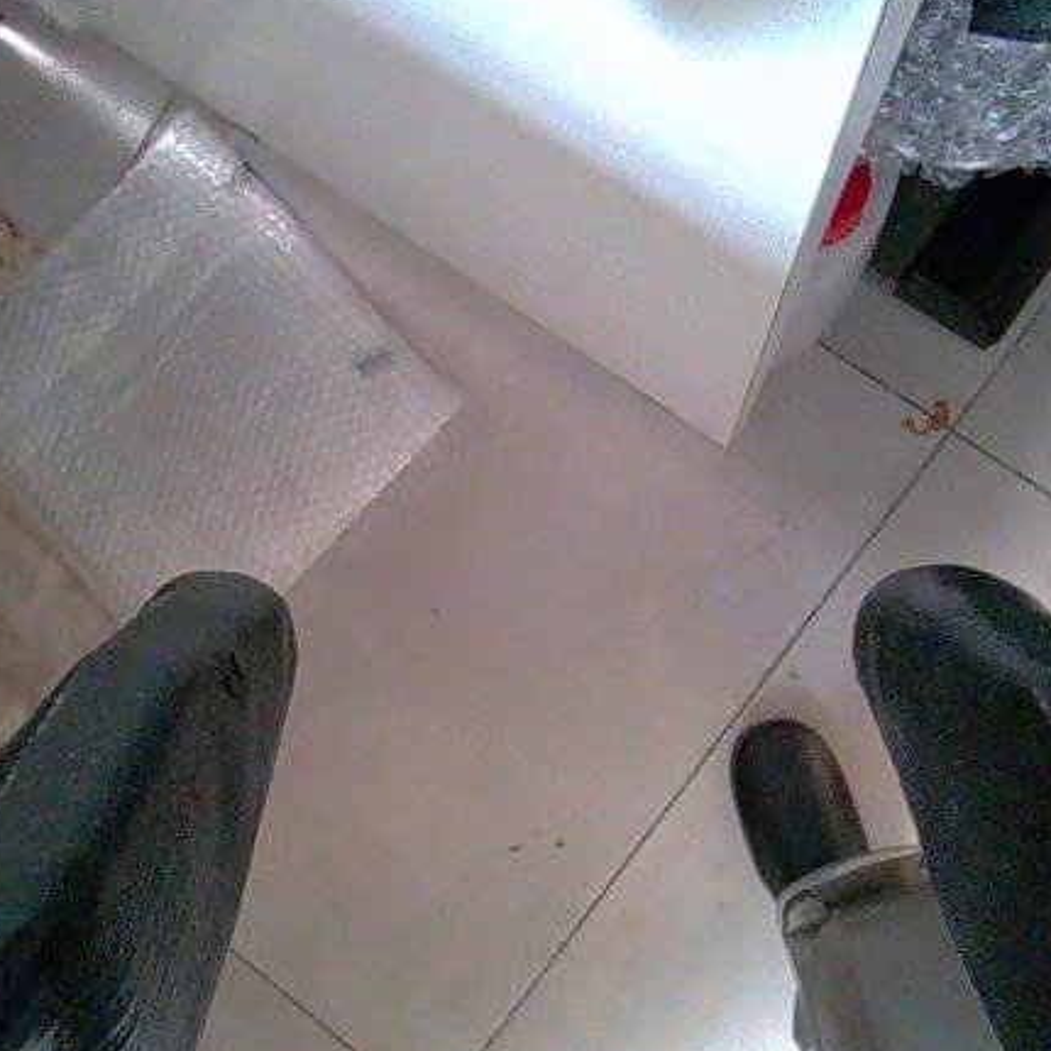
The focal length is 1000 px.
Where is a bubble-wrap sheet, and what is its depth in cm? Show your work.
Position in the image: (194, 377)
Opposite edges: (45, 530), (329, 254)
Span in the image = √((329 - 45)² + (530 - 254)²) = 396 px
Physical span ≈ 29.2 cm
Depth = focal length × physical span / span in the image = 1000 × 29.2 / 396 = 73.7 cm
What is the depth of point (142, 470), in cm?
71.6
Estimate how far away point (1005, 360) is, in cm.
61.4
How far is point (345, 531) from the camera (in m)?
0.687
